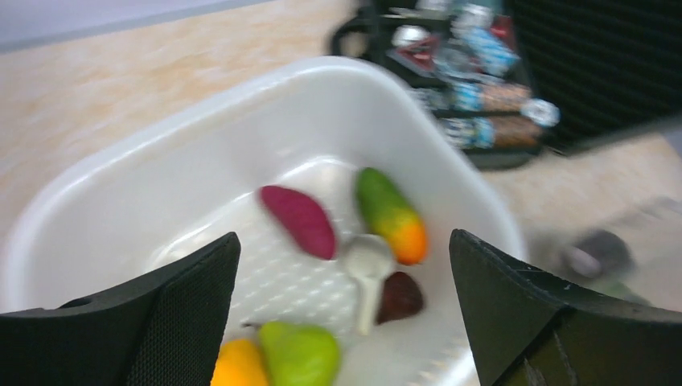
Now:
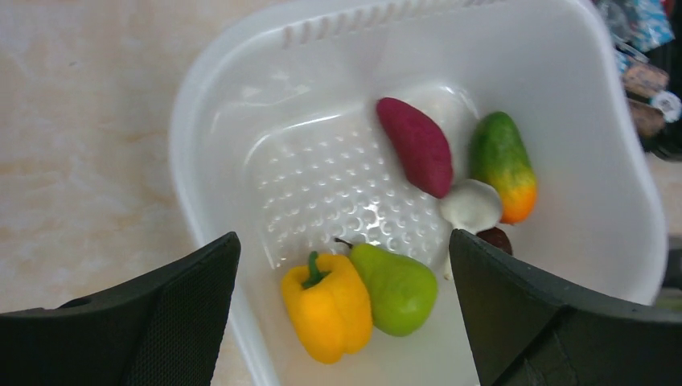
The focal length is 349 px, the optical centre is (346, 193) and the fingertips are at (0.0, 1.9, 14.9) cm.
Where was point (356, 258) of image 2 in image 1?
[259, 338]
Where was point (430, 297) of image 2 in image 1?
[332, 358]
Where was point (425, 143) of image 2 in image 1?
[297, 216]
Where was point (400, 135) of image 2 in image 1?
[277, 215]
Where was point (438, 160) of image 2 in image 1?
[313, 227]
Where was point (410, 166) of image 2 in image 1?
[295, 239]
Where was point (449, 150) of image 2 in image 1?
[328, 215]
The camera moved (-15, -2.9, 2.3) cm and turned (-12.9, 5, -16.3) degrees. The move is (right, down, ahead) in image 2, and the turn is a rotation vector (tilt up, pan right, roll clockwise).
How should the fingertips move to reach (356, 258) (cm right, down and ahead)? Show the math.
Match in image 1: (259, 338)
Lens distortion: small
With the camera's turn undone = (259, 338) rotated by (12.9, -5, 16.3) degrees = (206, 223)
Shift in x = 206 - 356 = -150 px
Pixels from centre = 206 - 346 = -140 px
Depth = (focal length * move right - pixels from centre * move ahead) / shift = (349 * (-15) - (-140) * 2.3) / (-150) = (-5235 - (-322)) / (-150) = -4913 / (-150) = 32.8 cm
Right of the camera = (x - centre x) * depth / focal length = (356 - 346) * 32.8 / 349 = 0.9 cm
Down from the camera = (y - centre y) * depth / focal length = (258 - 193) * 32.8 / 349 = 6.1 cm
Offset = (right, down, depth) - fingertips = (0.9, 6.1, 32.8) - (0.0, 1.9, 14.9) = (0.9, 4.2, 17.9) cm
If I closed now, would that point be between the fingertips? no
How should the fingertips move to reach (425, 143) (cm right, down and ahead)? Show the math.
Match in image 1: (297, 216)
Lens distortion: small
With the camera's turn undone = (297, 216) rotated by (12.9, -5, 16.3) degrees = (271, 118)
Shift in x = 271 - 425 = -154 px
Pixels from centre = 271 - 346 = -75 px
Depth = (focal length * move right - pixels from centre * move ahead) / shift = (349 * (-15) - (-75) * 2.3) / (-154) = (-5235 - (-172.5)) / (-154) = -5062.5 / (-154) = 32.9 cm
Right of the camera = (x - centre x) * depth / focal length = (425 - 346) * 32.9 / 349 = 7.4 cm
Down from the camera = (y - centre y) * depth / focal length = (143 - 193) * 32.9 / 349 = -4.7 cm
Offset = (right, down, depth) - fingertips = (7.4, -4.7, 32.9) - (0.0, 1.9, 14.9) = (7.4, -6.6, 18.0) cm
If I closed now, would that point be between the fingertips? no
